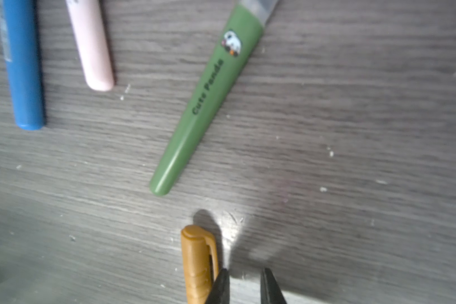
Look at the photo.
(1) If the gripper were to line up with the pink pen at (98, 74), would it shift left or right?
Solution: For the pink pen at (98, 74), it's left.
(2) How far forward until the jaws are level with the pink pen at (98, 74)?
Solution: The pink pen at (98, 74) is 2.9 cm ahead.
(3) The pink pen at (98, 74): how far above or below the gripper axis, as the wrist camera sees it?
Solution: The pink pen at (98, 74) is 8.6 cm up.
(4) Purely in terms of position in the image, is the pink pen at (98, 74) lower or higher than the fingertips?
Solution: In the image, the pink pen at (98, 74) appears higher than the fingertips.
